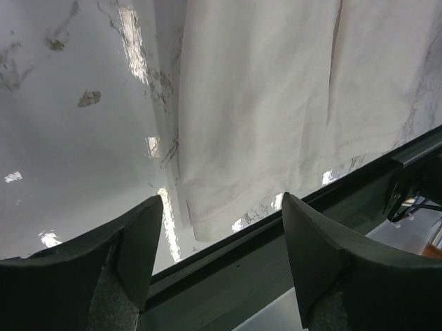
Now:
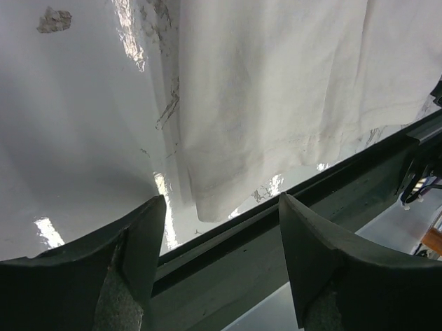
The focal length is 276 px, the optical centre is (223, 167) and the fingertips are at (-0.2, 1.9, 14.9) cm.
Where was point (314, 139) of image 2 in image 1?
[294, 170]
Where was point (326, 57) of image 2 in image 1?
[299, 108]
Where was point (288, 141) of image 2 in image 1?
[271, 173]
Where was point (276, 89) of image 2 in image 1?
[258, 133]
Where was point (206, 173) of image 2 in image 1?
[202, 202]
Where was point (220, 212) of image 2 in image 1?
[214, 233]
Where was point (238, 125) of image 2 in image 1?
[227, 163]
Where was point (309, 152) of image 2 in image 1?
[290, 181]
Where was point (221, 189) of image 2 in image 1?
[214, 214]
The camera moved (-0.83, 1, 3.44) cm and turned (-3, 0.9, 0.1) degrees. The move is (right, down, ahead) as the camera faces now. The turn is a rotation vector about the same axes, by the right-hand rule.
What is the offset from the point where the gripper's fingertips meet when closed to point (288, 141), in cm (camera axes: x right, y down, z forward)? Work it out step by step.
In image 1: (271, 173)
Lens distortion: small
Without the rotation = (271, 173) rotated by (3, -0.9, -0.1) degrees = (267, 158)
Parallax in x = 267 − 288 = -21 px
Pixels from centre = 267 − 223 = 44 px
Depth = (focal length × move right − pixels from centre × move ahead) / parallax = (276 × (-0.83) − 44 × 3.44) / (-21) = (-229.08 − 151.36) / (-21) = -380.44 / (-21) = 18.1 cm
Right of the camera = (x − centre x) × depth / focal length = (288 − 223) × 18.1 / 276 = 4.3 cm
Down from the camera = (y − centre y) × depth / focal length = (141 − 167) × 18.1 / 276 = -1.7 cm
Offset = (right, down, depth) − fingertips = (4.3, -1.7, 18.1) − (-0.2, 1.9, 14.9) = (4.5, -3.6, 3.2) cm
Between the fingers? no
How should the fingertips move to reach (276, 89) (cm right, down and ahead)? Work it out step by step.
In image 1: (258, 133)
Lens distortion: small
Without the rotation = (258, 133) rotated by (3, -0.9, -0.1) degrees = (254, 118)
Parallax in y = 118 − 89 = 29 px
Pixels from centre = 118 − 167 = -49 px
Depth = (focal length × move down − pixels from centre × move ahead) / parallax = (276 × 1 − (-49) × 3.44) / 29 = (276 − (-168.56)) / 29 = 444.56 / 29 = 15.3 cm
Right of the camera = (x − centre x) × depth / focal length = (276 − 223) × 15.3 / 276 = 2.9 cm
Down from the camera = (y − centre y) × depth / focal length = (89 − 167) × 15.3 / 276 = -4.3 cm
Offset = (right, down, depth) − fingertips = (2.9, -4.3, 15.3) − (-0.2, 1.9, 14.9) = (3.1, -6.2, 0.4) cm
Between the fingers? no
